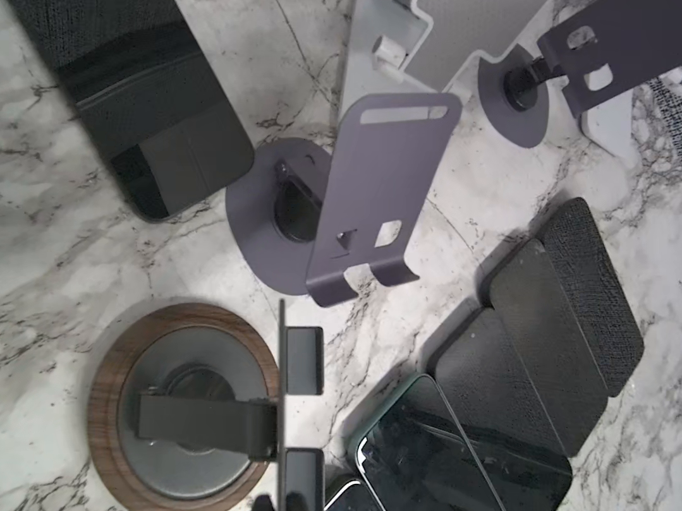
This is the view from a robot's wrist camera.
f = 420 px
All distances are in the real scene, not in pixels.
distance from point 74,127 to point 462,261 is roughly 0.253 m
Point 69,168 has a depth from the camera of 0.181 m.
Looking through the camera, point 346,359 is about 0.251 m away.
